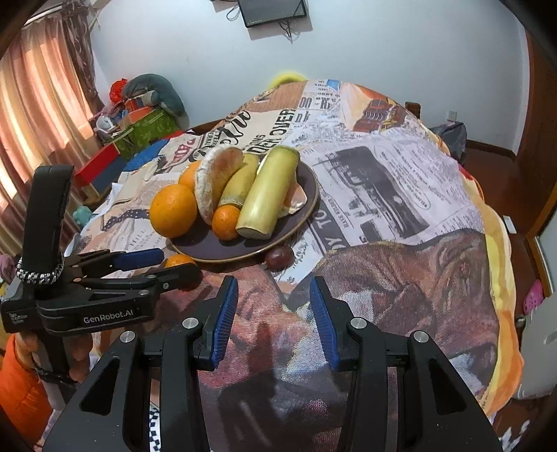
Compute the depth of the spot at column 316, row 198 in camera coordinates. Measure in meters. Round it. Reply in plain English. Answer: The distance between the lens and the spot at column 316, row 198 is 0.23 meters.
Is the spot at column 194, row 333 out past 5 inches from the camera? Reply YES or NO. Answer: NO
